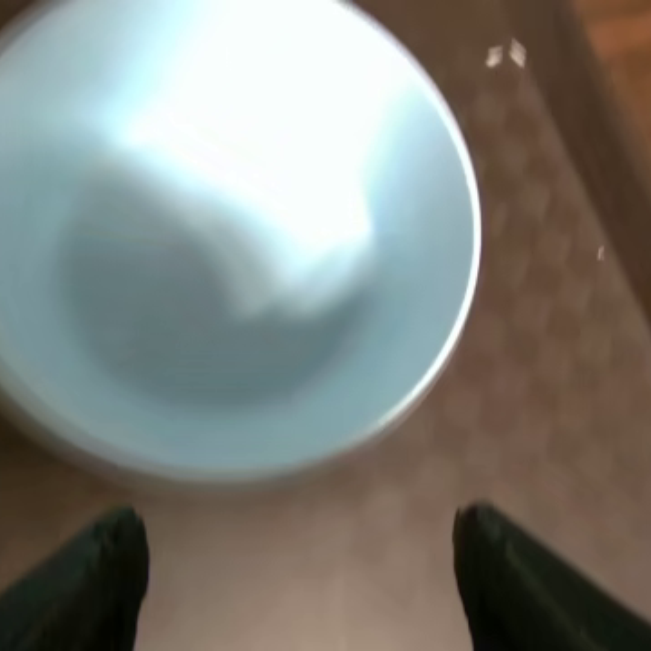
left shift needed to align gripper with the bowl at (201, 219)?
Yes
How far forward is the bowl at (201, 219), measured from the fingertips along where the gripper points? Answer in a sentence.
The fingertips would draw even with the bowl at (201, 219) after a forward move of 3.8 in.
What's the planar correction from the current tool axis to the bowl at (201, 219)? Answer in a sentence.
The alignment correction needed for the bowl at (201, 219) in the gripper's frame is 1.1 in left and 1.0 in up.
